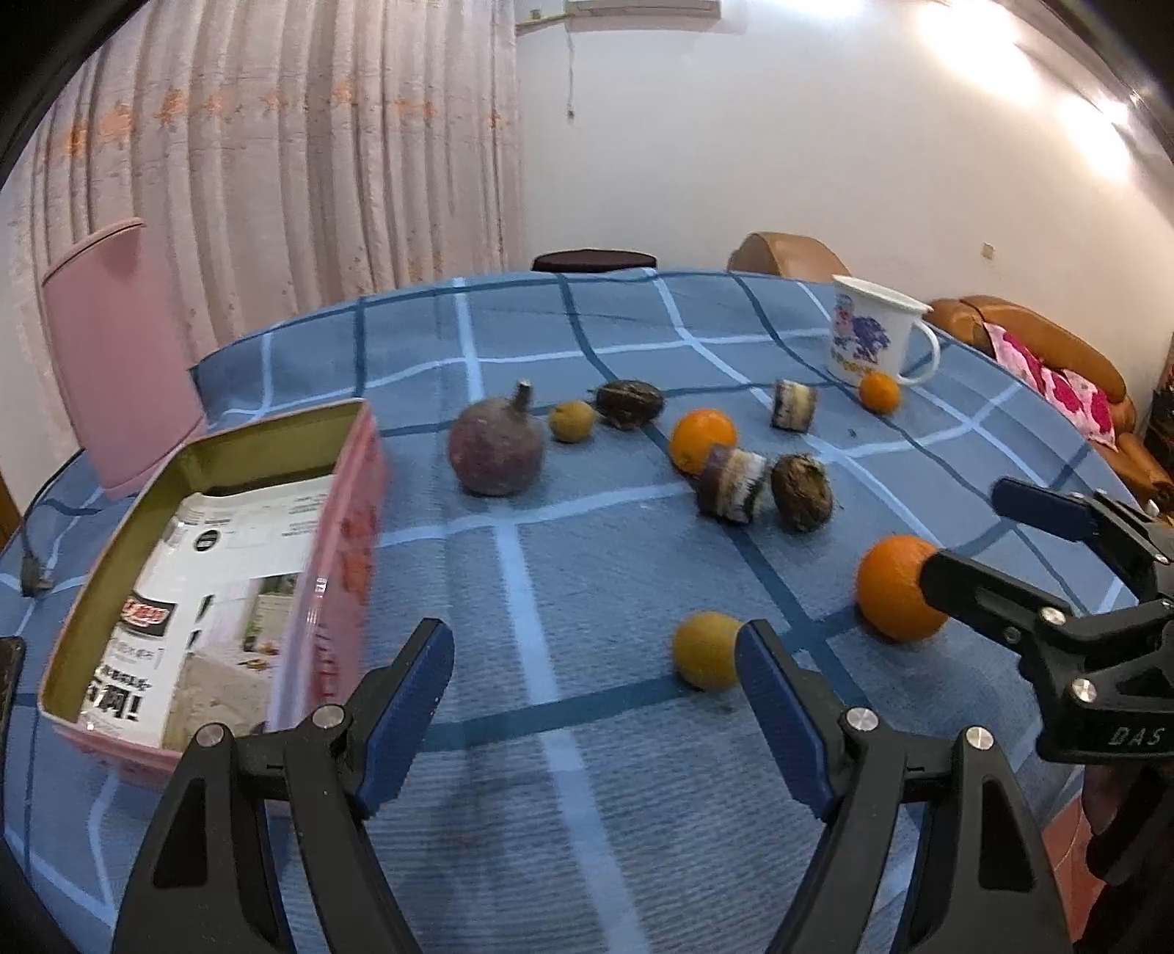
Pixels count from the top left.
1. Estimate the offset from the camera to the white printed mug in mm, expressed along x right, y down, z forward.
(250, -165, 317)
